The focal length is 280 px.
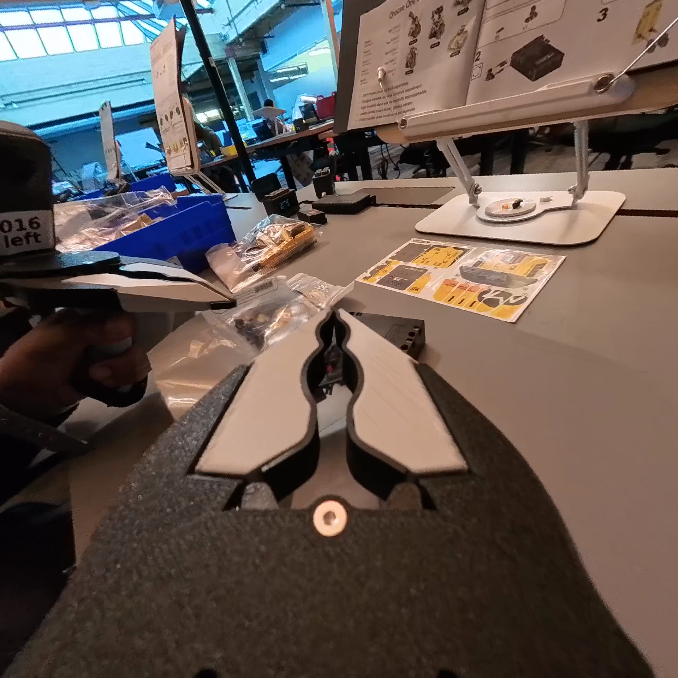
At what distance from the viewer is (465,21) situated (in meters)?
0.283

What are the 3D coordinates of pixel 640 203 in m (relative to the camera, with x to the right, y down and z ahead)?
(0.366, -0.164, 0.345)

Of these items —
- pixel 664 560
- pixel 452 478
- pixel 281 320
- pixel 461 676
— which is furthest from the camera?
pixel 281 320

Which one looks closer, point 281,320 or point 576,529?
point 576,529

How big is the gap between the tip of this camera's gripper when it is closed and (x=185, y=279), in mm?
122

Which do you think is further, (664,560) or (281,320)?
(281,320)

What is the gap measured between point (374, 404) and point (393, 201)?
59.6cm

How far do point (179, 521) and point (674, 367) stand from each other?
27.6 centimetres

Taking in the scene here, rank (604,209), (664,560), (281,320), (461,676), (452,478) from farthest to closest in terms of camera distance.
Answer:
(604,209)
(281,320)
(664,560)
(452,478)
(461,676)

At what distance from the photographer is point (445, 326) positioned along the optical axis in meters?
0.262

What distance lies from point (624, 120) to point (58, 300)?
236.5cm

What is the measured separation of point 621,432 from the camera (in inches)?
6.30

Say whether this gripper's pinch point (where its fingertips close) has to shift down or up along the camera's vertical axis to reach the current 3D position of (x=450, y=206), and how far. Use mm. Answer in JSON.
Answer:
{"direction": "up", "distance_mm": 209}

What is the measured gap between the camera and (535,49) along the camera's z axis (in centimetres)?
25.0

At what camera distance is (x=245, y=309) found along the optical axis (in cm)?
29.9

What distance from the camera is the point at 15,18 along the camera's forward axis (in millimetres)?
4177

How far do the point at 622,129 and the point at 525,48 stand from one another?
185.1 cm

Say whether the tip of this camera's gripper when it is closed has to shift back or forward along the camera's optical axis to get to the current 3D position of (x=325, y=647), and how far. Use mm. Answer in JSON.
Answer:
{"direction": "back", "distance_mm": 114}

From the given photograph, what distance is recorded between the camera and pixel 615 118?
1515 millimetres

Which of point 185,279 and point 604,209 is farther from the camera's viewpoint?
point 604,209

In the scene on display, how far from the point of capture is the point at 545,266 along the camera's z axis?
295mm

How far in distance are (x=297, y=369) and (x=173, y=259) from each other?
49.7 cm

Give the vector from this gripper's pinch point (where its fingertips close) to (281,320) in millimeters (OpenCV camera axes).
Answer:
(-59, -5, 141)

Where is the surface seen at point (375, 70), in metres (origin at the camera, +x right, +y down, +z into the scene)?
(0.048, -0.355, 0.376)

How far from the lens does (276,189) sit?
69.7 cm

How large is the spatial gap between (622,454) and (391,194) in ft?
2.009

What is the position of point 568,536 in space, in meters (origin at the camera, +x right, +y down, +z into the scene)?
(0.043, 0.037, 0.053)
